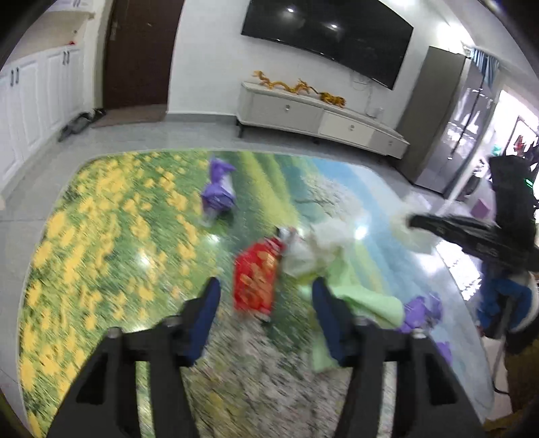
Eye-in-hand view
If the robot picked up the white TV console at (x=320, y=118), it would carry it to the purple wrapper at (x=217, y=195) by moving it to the left in the frame.
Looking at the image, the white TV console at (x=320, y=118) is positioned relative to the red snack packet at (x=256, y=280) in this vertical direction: up.
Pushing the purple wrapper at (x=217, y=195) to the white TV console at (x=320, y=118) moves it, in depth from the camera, farther
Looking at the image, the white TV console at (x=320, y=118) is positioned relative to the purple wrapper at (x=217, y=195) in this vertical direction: up.
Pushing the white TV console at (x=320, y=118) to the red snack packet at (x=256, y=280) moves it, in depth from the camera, closer
